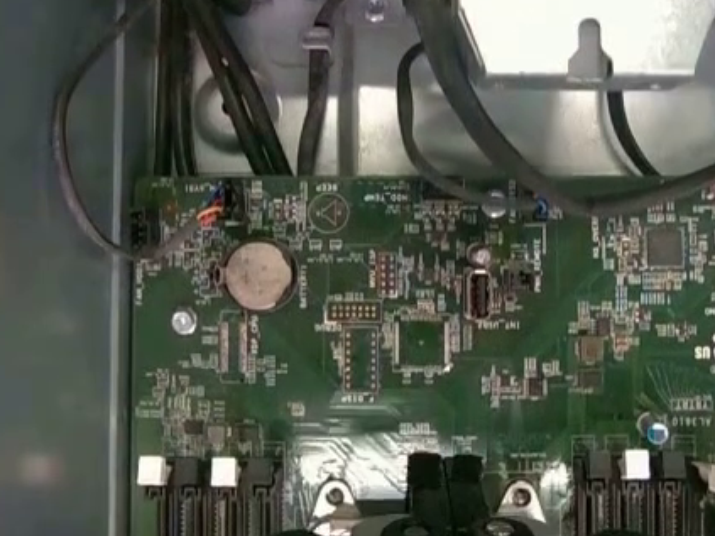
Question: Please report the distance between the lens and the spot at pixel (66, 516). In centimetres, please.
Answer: Around 18.1 centimetres

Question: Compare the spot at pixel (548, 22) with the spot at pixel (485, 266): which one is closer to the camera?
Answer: The spot at pixel (548, 22)

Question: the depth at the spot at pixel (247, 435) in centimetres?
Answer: Around 20.8 centimetres

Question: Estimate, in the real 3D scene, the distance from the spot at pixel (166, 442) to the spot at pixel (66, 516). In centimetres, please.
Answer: Around 3.6 centimetres

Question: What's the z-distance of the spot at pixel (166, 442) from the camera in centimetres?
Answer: Around 21.1 centimetres

